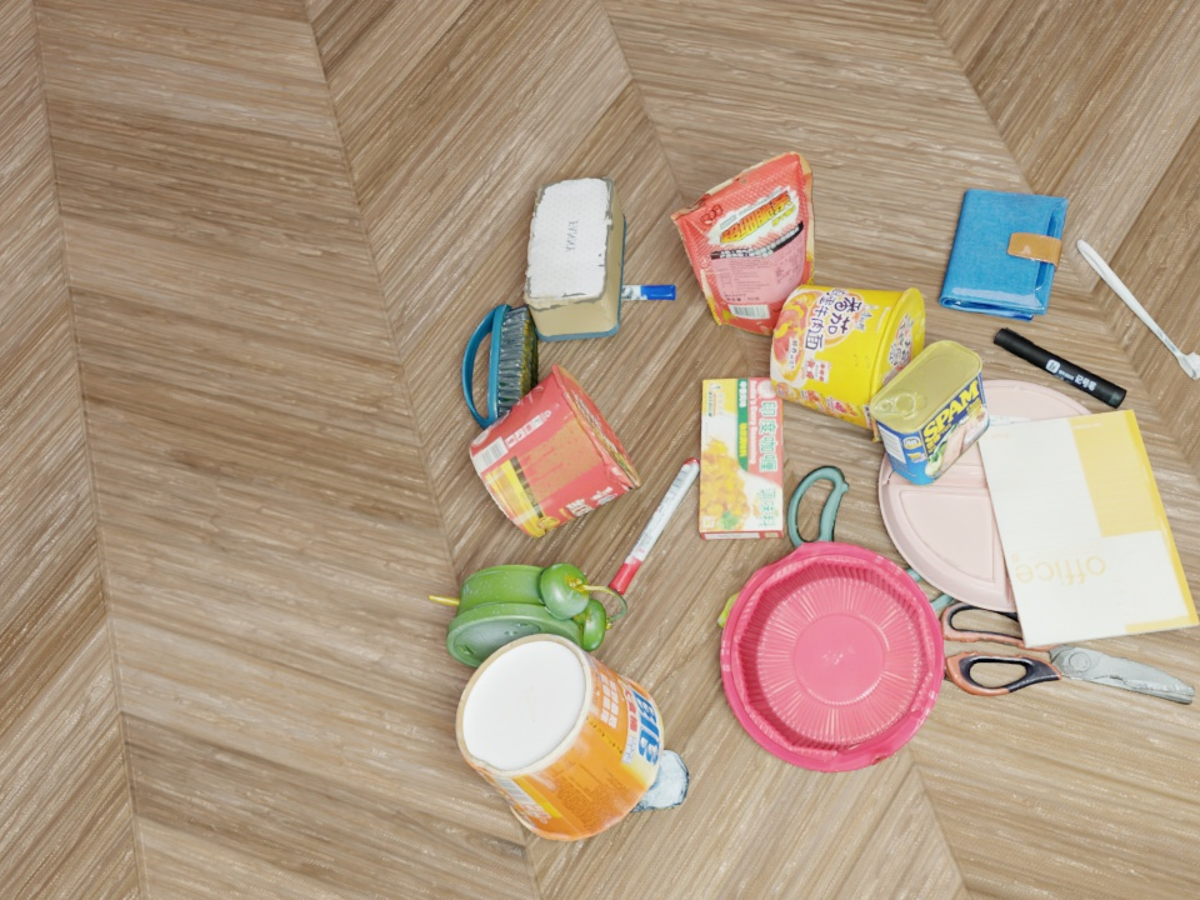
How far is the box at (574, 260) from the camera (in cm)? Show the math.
Edge pixels: (581, 178), (573, 340)
Physical size across the view ≈ 16.2 cm
Apparent size = √((581 - 573)² + (340 - 178)²) = 162 px
Focal length ≈ 1150 px
Depth = focal length · physical size / apparent size = 1150 · 16.2 / 162 = 115.0 cm
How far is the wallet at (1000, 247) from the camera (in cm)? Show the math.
Edge pixels: (1014, 193), (992, 315)
Physical size across the view ≈ 12.2 cm
Apparent size = √((1014 - 992)² + (315 - 193)²) = 124 px
Depth = focal length · physical size / apparent size = 1150 · 12.2 / 124 = 113.1 cm
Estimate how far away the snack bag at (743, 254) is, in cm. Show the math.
Edge pixels: (766, 160), (766, 334)
Physical size across the view ≈ 16.1 cm
Apparent size = 334 - 160 = 174 px
Depth = focal length · physical size / apparent size = 1150 · 16.1 / 174 = 106.4 cm
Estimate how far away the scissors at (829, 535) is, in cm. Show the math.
Edge pixels: (812, 470), (939, 616)
Physical size across the view ≈ 17.5 cm
Apparent size = √((939 - 812)² + (616 - 470)²) = 194 px
Depth = focal length · physical size / apparent size = 1150 · 17.5 / 194 = 103.7 cm
